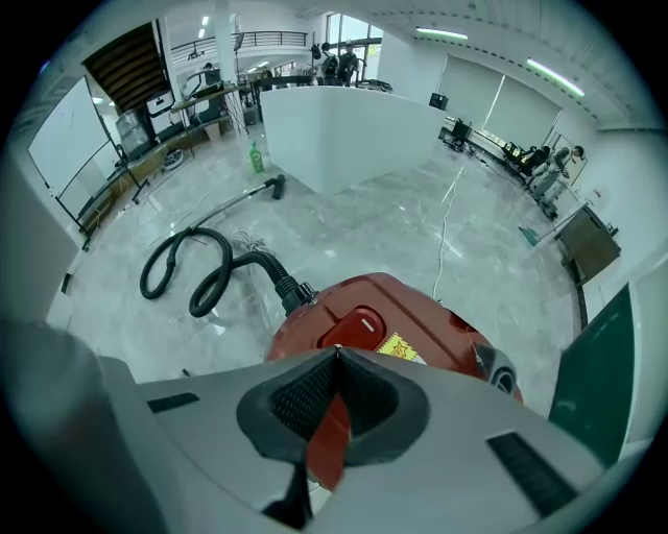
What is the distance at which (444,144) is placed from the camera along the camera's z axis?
219.2 cm

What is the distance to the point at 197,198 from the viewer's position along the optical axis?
0.913 m

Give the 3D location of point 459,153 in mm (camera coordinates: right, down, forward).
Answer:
(2220, -2097, 2005)

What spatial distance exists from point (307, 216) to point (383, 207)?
457 millimetres

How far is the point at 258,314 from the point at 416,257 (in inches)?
29.38

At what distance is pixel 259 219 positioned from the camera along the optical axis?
0.796 metres

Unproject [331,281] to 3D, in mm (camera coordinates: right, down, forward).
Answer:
(-21, 46, 629)

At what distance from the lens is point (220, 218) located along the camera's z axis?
2.622ft

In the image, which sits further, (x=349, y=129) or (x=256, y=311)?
(x=349, y=129)

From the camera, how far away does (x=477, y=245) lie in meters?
0.793

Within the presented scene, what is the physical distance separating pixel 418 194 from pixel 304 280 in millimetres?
1008

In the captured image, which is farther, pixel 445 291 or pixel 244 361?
pixel 445 291

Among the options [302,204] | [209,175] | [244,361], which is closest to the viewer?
[244,361]

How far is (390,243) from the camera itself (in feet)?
2.444

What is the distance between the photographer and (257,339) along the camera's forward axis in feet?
1.672

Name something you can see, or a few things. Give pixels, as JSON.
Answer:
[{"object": "red switch", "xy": [353, 325]}]

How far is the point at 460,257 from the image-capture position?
73.3 cm

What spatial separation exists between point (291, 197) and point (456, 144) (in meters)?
3.436
